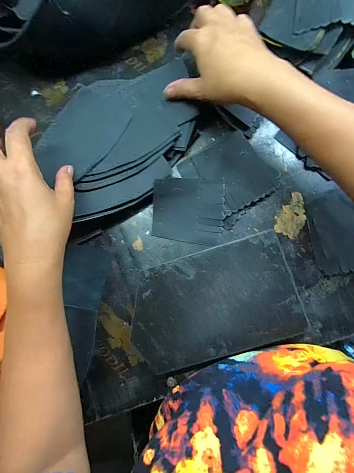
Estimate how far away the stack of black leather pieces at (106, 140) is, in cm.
32.9
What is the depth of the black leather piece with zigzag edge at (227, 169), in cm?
34.3
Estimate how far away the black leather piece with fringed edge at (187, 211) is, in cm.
34.0
